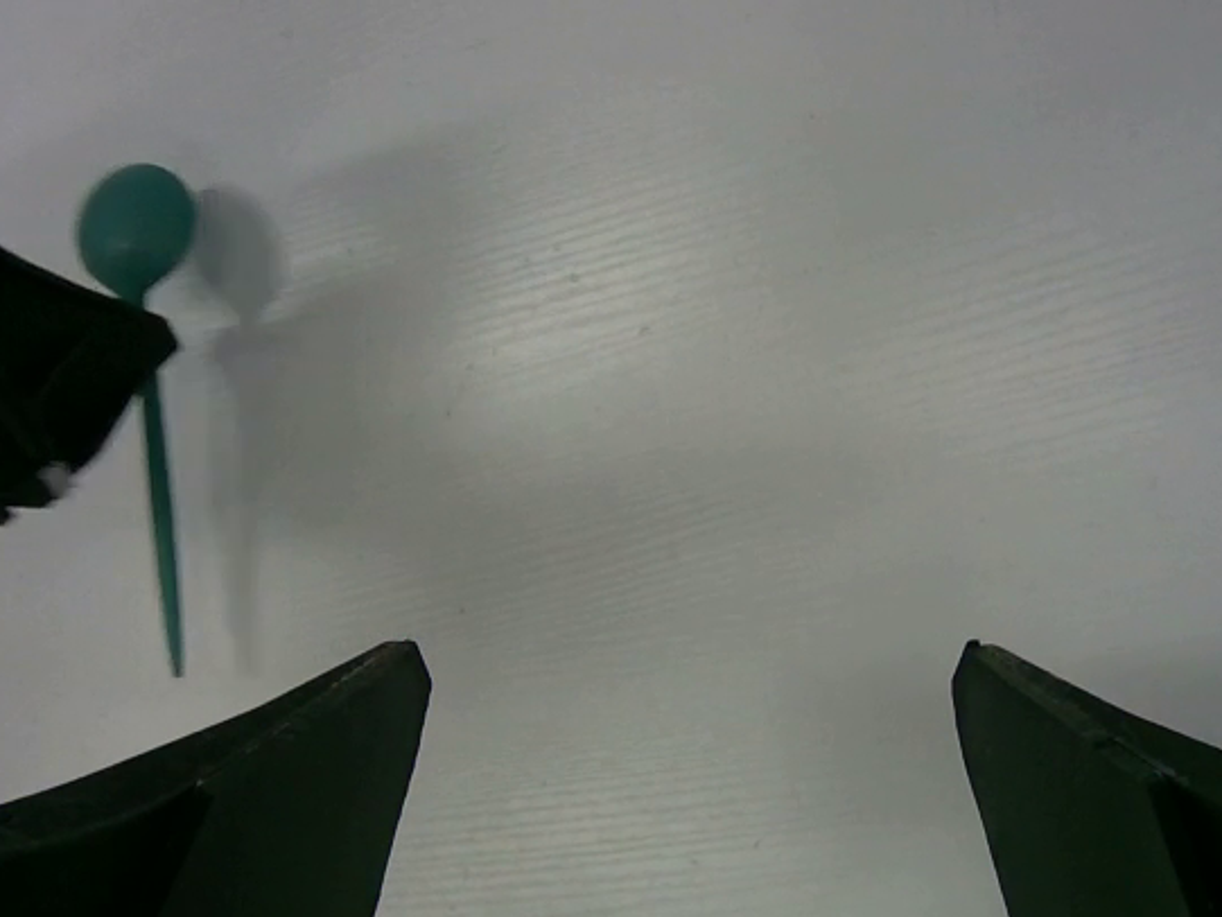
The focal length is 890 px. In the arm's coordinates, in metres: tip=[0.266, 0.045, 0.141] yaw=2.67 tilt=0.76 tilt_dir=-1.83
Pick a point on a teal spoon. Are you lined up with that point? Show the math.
Teal spoon: pixel (136, 215)
Going straight down, the gripper lands at: (781, 554)
Gap right in the image ~ -0.189 m
Gap up in the image ~ 0.106 m
Image right, in the arm's axes = (cos(yaw), sin(yaw)) = (cos(2.67), sin(2.67)) = (-0.891, 0.454)
Image up, in the arm's axes = (-sin(yaw), cos(yaw)) = (-0.454, -0.891)
Move = gap right * image right + gap up * image up = -0.189 * (-0.891, 0.454) + 0.106 * (-0.454, -0.891) = (0.120, -0.180) m
Goal = tip + move = (0.266, 0.045) + (0.120, -0.180) = (0.386, -0.135) m
Distance to move = sqrt(0.120**2 + (-0.180)**2) = 0.216 m
Lined up (within 0.02 m)? 0.216 >= 0.02, so no
